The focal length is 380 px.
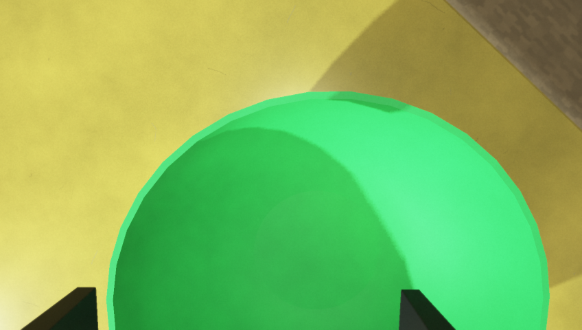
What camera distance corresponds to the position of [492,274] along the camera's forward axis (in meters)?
0.202

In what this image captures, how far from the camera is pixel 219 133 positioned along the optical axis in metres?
0.173

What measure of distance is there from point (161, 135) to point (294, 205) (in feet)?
0.309

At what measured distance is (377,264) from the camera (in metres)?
0.248

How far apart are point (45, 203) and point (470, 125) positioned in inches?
10.83

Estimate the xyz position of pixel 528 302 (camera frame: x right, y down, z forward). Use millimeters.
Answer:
(112, 65, 181)

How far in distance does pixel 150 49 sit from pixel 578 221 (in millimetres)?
293

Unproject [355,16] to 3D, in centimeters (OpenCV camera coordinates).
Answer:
(3.9, -8.9, 22.8)

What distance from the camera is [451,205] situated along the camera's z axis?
8.29 inches

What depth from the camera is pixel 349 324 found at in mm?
251

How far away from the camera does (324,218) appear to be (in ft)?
0.799

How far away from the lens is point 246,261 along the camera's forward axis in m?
0.247

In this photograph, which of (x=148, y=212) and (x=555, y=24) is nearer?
(x=148, y=212)

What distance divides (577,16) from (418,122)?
118.6 cm

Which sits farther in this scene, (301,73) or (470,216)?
(301,73)

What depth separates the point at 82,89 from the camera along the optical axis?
234mm

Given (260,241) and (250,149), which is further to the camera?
(260,241)
